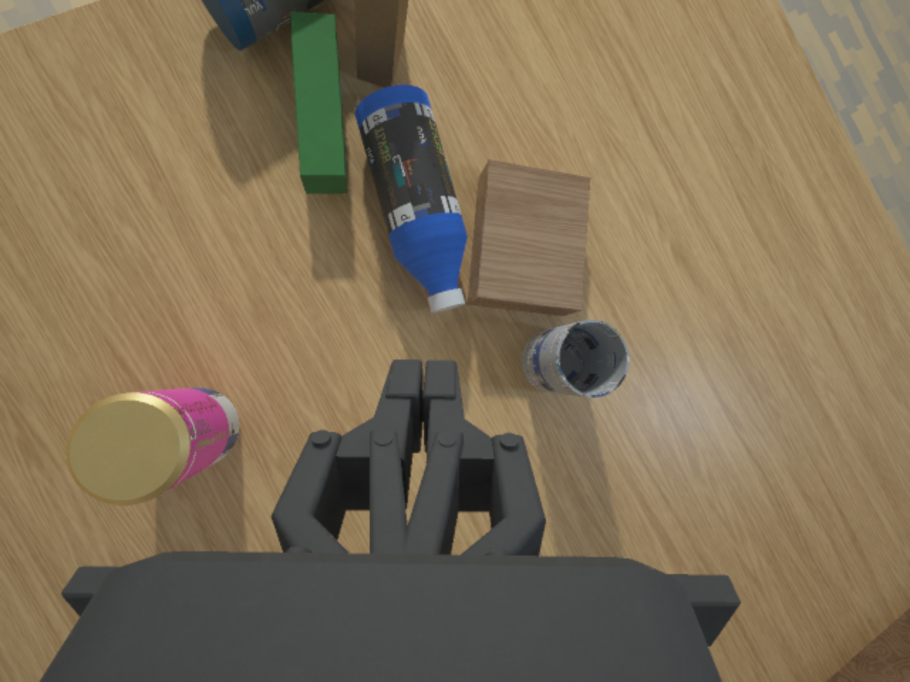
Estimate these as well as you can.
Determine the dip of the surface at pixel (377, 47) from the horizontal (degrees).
Approx. 90°
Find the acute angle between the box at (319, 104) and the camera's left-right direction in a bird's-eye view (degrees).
Approx. 85°
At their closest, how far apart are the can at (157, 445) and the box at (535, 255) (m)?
Approx. 0.222 meters
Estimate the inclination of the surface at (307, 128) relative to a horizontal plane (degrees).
Approx. 0°
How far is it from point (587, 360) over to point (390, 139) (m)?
Approx. 0.260 meters
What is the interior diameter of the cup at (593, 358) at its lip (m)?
Approx. 0.057 meters
